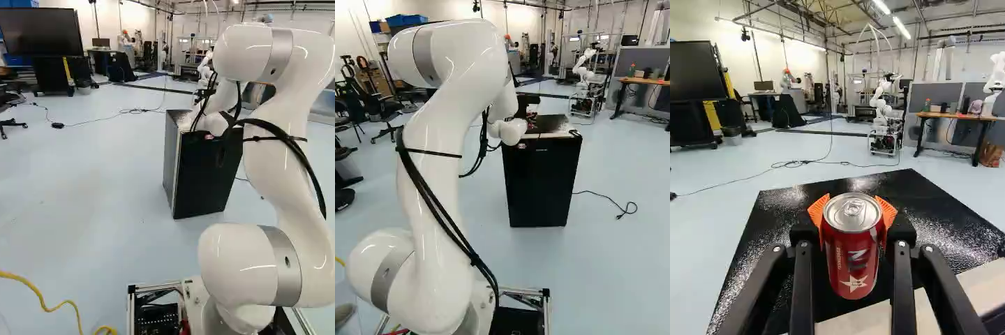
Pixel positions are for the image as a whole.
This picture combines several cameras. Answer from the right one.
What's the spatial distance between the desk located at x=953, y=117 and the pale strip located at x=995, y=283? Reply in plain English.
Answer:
It comes to 2.91 m.
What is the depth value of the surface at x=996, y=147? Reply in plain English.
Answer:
Around 2.26 m.
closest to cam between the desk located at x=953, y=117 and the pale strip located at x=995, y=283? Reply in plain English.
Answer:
the pale strip
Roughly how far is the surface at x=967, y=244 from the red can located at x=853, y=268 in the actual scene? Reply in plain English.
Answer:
Best guess: 0.24 m.
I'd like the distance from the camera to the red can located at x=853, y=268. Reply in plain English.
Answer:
It's roughly 0.15 m from the lens.
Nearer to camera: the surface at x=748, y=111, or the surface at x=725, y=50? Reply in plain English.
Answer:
The surface at x=725, y=50.
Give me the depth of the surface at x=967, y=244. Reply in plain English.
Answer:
It's 0.26 m away.
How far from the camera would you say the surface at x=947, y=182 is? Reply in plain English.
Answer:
Around 2.01 m.
